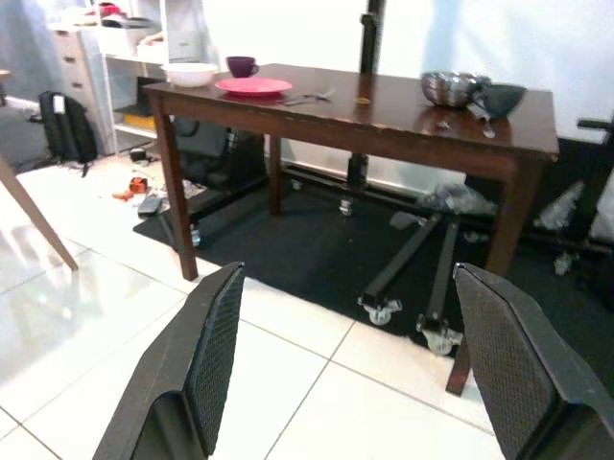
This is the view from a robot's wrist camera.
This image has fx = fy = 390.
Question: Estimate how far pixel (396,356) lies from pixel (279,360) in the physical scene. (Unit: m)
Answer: My estimate is 0.32 m.

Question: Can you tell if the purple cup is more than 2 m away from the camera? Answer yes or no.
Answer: No

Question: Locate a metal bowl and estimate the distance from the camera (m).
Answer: (454,88), 0.83 m

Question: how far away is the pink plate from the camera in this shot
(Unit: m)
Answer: Close to 0.99 m.

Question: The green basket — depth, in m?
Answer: I don't see any green basket in this image.

